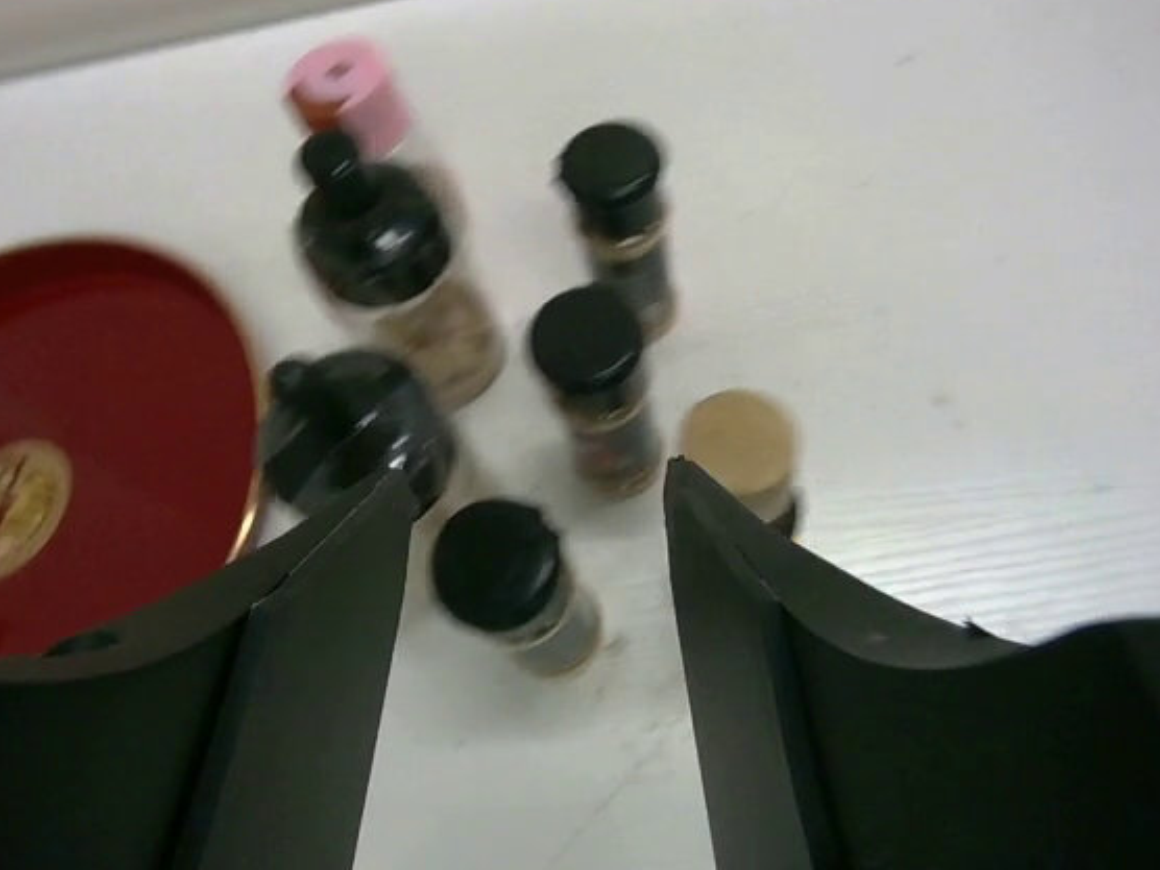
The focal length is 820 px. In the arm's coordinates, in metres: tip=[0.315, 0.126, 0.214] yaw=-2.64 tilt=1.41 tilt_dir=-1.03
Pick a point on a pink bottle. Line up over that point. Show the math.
Pink bottle: pixel (351, 88)
Where the gripper would land: (651, 680)
Error right in the image ≈ -0.101 m
Error up in the image ≈ 0.222 m
Image right, in the arm's axes = (cos(yaw), sin(yaw)) = (cos(-2.64), sin(-2.64)) = (-0.877, -0.481)
Image up, in the arm's axes = (-sin(yaw), cos(yaw)) = (0.481, -0.877)
Move = error right × image right + error up × image up = -0.101 × (-0.877, -0.481) + 0.222 × (0.481, -0.877) = (0.195, -0.146) m
Target = tip + move = (0.315, 0.126) + (0.195, -0.146) = (0.510, -0.020) m
Length of the move = √(0.195² + (-0.146)²) = 0.244 m
Lined up before moving (within 0.02 m)? 0.244 ≥ 0.02, so no
